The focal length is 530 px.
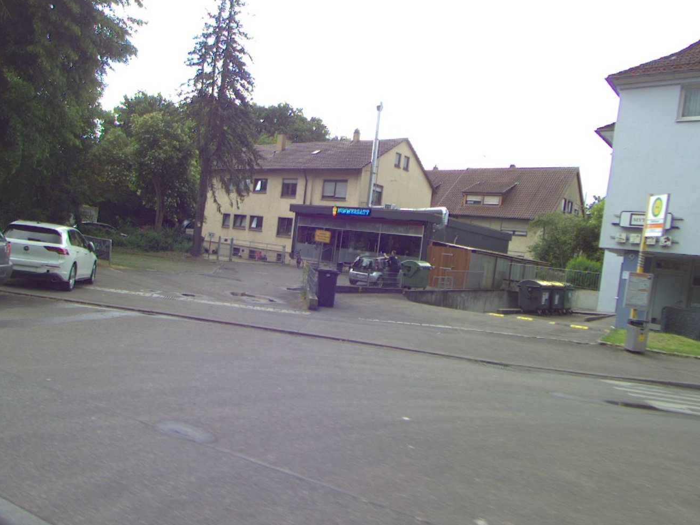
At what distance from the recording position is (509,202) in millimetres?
52526

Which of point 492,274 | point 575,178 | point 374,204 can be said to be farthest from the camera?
point 575,178

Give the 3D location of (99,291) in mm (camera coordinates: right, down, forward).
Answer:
(-6250, 693, 12615)

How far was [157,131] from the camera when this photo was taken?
101 ft

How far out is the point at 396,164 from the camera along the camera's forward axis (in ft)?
123

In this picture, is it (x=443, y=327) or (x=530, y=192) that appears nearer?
(x=443, y=327)

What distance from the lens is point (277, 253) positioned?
38.3 meters

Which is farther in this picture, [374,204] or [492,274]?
[374,204]

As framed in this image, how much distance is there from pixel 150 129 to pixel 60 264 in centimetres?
2173

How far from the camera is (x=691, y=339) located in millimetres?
14944

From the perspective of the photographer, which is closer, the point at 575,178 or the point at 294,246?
the point at 294,246

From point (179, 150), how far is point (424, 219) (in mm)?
15780

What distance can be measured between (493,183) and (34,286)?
50480 mm

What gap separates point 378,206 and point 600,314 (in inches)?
538

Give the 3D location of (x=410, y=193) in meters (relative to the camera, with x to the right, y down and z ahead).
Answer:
(4.28, -4.84, 39.18)

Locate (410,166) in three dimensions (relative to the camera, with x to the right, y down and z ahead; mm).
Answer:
(4262, -6682, 38774)

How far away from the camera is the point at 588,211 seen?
1880 inches

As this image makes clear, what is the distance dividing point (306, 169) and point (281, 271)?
384 inches

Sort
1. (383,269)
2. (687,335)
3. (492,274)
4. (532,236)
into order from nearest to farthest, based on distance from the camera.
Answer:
(687,335), (383,269), (492,274), (532,236)

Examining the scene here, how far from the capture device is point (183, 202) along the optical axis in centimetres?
3269

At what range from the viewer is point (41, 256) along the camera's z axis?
10675 mm

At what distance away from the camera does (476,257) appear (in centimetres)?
2906

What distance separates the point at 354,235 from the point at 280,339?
2454 centimetres
